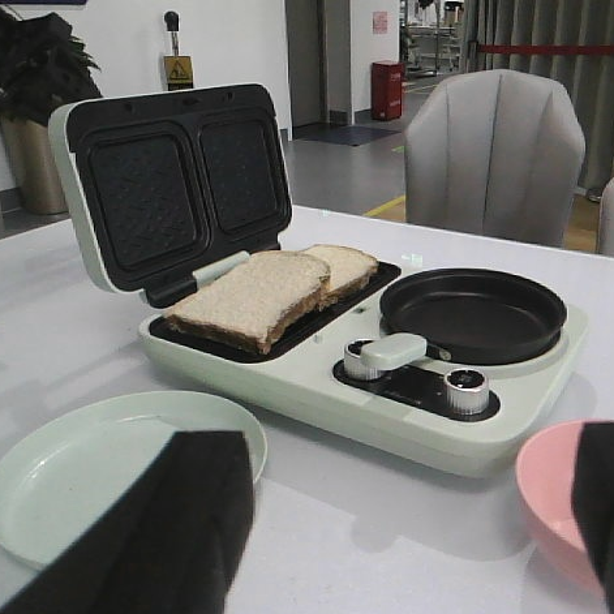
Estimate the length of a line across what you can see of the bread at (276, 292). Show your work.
Physical span ≈ 13.1 cm
Edges: (207, 337), (325, 262)
Apparent span = sqrt((325 - 207)^2 + (337 - 262)^2) = 140 px
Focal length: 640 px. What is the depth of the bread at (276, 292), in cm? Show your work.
Distance = focal length * physical span / apparent span = 640 * 13.1 / 140 = 59.9 cm
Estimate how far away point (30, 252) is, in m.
0.890
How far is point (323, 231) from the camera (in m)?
0.996
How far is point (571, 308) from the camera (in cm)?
60.9
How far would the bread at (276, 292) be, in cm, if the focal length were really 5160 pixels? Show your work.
Distance = focal length * physical span / apparent span = 5160 * 13.1 / 140 = 482.8 cm
